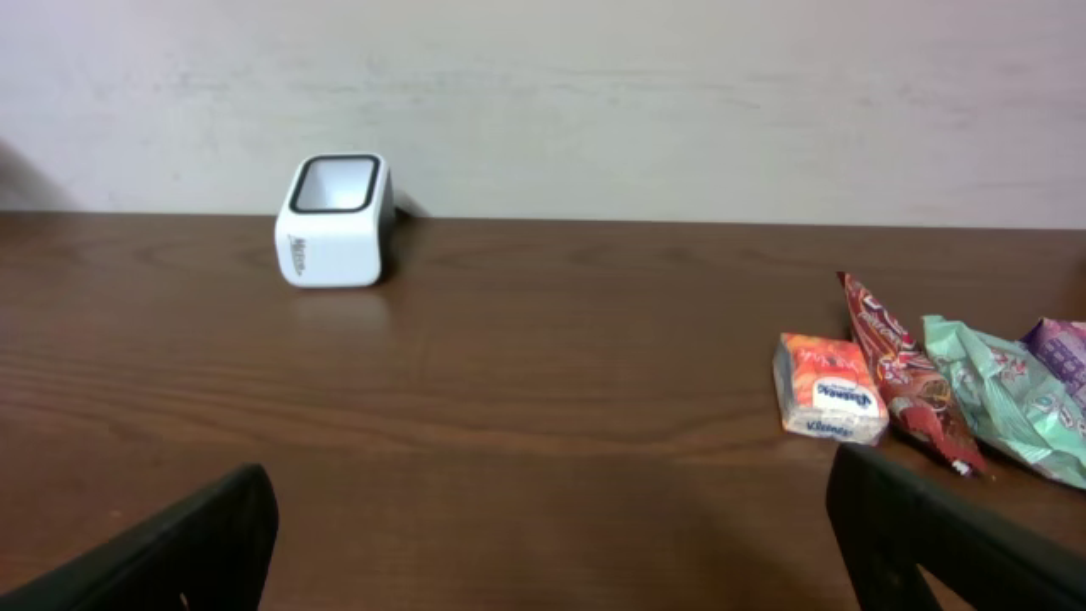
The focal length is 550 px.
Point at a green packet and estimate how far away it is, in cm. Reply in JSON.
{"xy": [1024, 414], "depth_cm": 28.9}
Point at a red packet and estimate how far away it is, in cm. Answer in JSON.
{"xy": [913, 389], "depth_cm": 33.7}
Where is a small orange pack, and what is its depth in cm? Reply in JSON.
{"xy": [827, 392], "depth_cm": 32.5}
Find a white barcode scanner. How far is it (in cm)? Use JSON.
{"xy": [336, 214], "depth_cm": 46.8}
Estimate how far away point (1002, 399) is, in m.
0.296
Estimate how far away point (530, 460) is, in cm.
31.8
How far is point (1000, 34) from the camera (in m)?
0.498
